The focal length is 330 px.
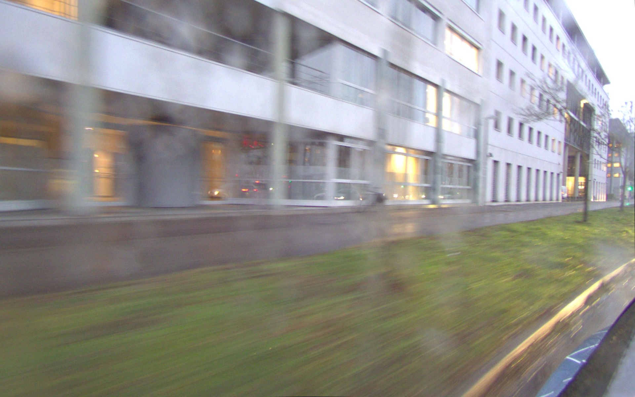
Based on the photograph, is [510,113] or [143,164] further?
[510,113]

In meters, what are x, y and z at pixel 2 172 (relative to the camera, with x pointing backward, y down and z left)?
(-7.64, -0.50, 7.23)

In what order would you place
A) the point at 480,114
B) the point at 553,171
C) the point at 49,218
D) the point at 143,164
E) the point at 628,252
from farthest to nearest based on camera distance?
the point at 553,171
the point at 480,114
the point at 143,164
the point at 628,252
the point at 49,218

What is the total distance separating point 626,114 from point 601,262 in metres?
20.9

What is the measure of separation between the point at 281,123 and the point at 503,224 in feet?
24.9

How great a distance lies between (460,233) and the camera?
7.84m

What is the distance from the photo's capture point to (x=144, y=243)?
209 inches

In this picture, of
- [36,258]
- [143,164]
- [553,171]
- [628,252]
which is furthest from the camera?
[553,171]

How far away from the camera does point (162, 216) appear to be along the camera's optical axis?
27.5 feet

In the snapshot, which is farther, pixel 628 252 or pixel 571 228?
pixel 571 228

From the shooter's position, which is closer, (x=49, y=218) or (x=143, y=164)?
(x=49, y=218)

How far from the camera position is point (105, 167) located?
51.6 ft

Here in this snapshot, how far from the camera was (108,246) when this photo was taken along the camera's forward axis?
4987 mm

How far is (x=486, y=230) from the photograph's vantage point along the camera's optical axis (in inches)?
343

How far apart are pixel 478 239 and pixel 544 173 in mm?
31062

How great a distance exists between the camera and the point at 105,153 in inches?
618

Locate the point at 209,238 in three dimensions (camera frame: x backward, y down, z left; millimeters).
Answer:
(-5854, 755, 1855)

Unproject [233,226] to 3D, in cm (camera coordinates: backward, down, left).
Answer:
(-758, 71, 183)

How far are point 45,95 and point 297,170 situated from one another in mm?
7833

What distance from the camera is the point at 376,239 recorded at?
6134mm

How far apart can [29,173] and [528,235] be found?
12900mm

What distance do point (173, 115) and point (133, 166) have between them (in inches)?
81.7

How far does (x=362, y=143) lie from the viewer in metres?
15.2
